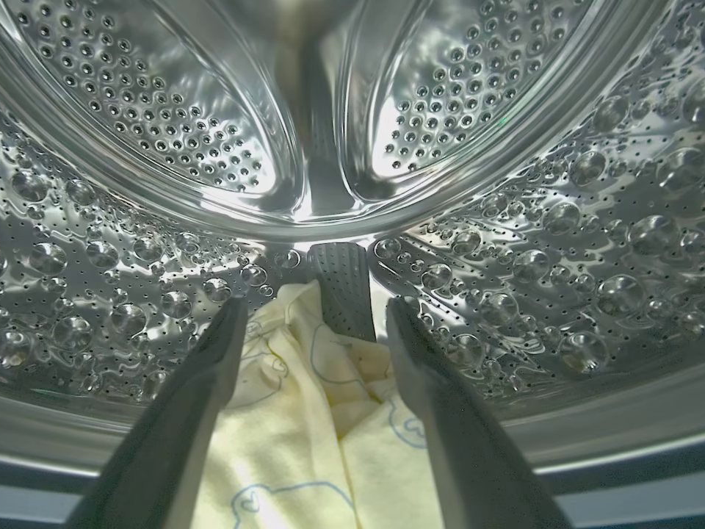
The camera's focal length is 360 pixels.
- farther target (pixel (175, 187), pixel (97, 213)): pixel (175, 187)
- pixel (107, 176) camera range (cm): 30.0
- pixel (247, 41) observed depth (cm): 24.0
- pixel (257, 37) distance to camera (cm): 23.7
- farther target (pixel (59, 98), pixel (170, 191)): pixel (170, 191)
